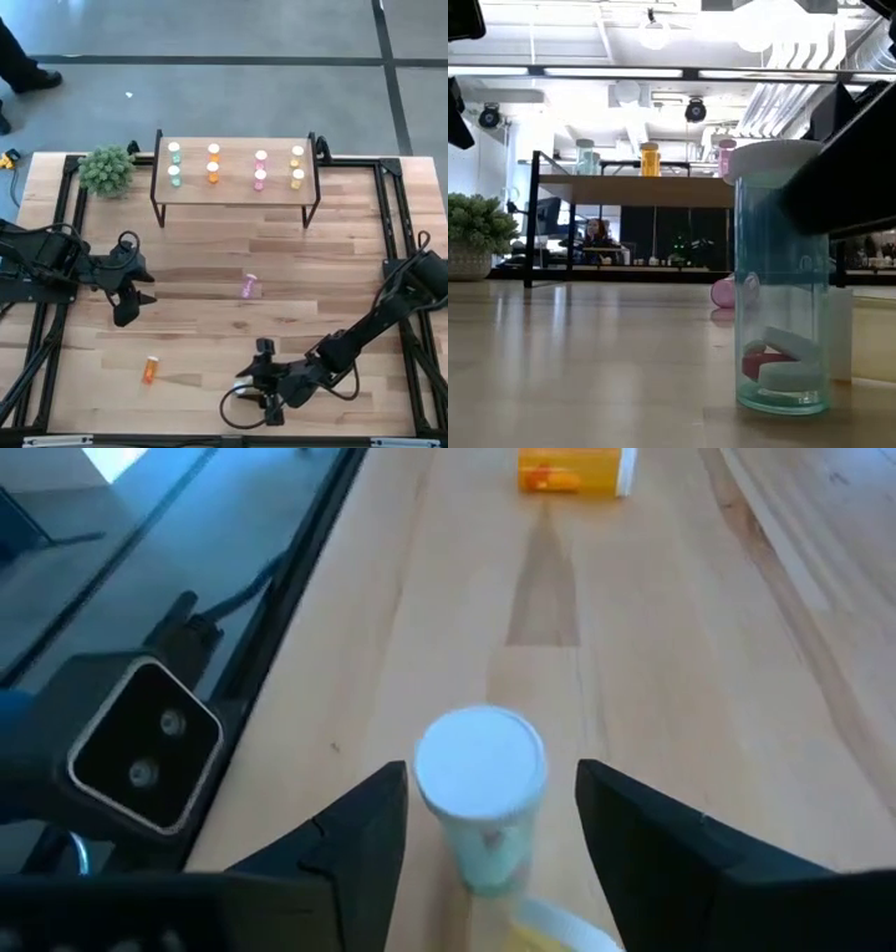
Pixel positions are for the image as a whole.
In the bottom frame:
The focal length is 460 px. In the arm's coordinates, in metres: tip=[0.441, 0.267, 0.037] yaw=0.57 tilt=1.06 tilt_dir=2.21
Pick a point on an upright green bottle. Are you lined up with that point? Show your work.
Upright green bottle: at (480, 791)
Spot straight below the gripper: (500, 776)
Offset right in the image: about -0.004 m
Offset up in the image: about -0.013 m
Image right, in the arm's axes = (cos(yaw), sin(yaw)) = (cos(0.57), sin(0.57)) = (0.842, 0.540)
Image up, in the arm's axes = (-sin(yaw), cos(yaw)) = (-0.540, 0.842)
Move = offset right * image right + offset up * image up = -0.004 * (0.842, 0.540) + (-0.013) * (-0.540, 0.842) = (0.004, -0.013) m
Target = tip + move = (0.441, 0.267) + (0.004, -0.013) = (0.445, 0.254) m
Distance to move = sqrt(0.004^2 + (-0.013)^2) = 0.014 m
Lined up (within 0.02 m)? 0.014 < 0.02, so yes
